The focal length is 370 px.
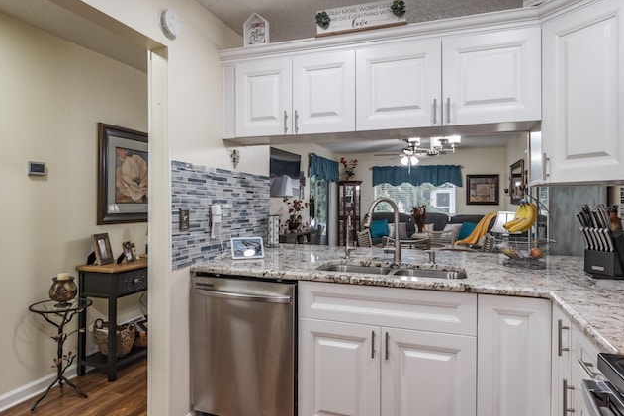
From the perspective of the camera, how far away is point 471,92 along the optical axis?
6.08 feet

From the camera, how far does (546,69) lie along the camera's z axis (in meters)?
1.72

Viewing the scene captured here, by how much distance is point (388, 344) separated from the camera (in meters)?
1.64

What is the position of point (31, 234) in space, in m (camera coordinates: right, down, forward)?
(-1.81, 0.17, 2.40)

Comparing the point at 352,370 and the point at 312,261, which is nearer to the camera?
the point at 352,370

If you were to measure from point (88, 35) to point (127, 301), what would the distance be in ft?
6.56

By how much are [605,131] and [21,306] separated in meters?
3.26

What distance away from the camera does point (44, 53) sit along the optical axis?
247 cm

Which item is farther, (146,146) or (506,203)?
(506,203)

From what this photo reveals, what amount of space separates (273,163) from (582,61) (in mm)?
3678

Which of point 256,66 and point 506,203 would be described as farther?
point 506,203

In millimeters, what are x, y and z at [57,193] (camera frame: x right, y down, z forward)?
(-1740, -101, 2550)

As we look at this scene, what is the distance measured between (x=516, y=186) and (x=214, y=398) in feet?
17.2

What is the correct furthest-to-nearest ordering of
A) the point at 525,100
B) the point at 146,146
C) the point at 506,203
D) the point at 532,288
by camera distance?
1. the point at 506,203
2. the point at 146,146
3. the point at 525,100
4. the point at 532,288

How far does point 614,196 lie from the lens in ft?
6.07

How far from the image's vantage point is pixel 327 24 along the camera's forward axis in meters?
2.05

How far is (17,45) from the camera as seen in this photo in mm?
2313

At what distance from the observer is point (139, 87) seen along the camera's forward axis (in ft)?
10.4

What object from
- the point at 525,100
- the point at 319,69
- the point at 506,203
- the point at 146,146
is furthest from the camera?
the point at 506,203

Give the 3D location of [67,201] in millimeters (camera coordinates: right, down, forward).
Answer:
(-1716, -48, 2616)

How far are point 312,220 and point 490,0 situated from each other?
488 cm

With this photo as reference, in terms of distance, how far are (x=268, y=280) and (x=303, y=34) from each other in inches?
66.6

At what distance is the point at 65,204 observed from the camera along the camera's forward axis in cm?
260
